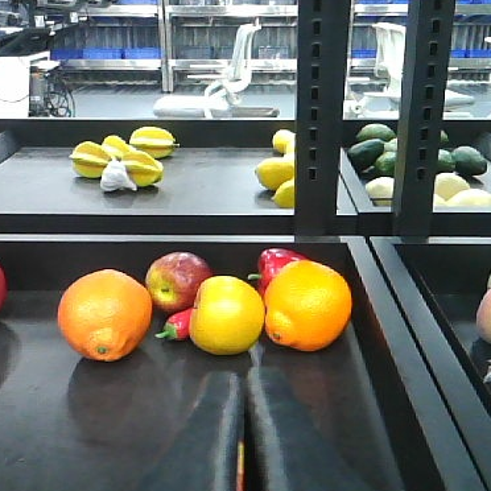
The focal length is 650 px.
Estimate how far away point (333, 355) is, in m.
0.693
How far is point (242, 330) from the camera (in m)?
0.663
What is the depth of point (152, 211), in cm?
94.3
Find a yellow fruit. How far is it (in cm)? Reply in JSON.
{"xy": [226, 314], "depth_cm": 65.7}
